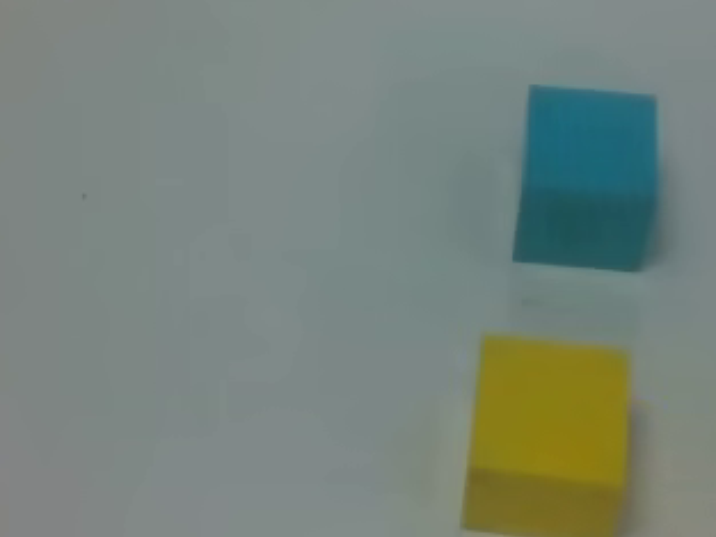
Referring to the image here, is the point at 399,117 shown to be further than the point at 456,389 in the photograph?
Yes

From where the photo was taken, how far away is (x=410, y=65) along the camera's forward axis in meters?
0.481

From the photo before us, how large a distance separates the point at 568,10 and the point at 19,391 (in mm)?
234

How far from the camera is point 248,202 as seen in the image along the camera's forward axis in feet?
1.457

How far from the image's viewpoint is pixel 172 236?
0.436 meters

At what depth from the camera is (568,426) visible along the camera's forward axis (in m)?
0.357

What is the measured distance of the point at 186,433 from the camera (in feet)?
1.292

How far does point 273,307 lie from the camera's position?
42.0cm

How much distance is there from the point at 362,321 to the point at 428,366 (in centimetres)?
2.5

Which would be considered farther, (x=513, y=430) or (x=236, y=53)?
(x=236, y=53)

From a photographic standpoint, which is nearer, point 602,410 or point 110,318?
point 602,410

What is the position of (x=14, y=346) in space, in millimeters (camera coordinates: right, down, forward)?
(-100, 23, 412)

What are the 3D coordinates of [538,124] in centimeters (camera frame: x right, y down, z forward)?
(5.4, -4.3, 41.5)

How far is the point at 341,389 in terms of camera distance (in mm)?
402

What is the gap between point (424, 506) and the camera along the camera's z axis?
38.0 cm

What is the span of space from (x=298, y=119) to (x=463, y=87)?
0.058 meters

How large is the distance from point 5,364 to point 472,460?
14.4 centimetres

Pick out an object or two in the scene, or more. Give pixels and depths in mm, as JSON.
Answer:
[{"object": "blue cube", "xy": [586, 174], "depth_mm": 404}]
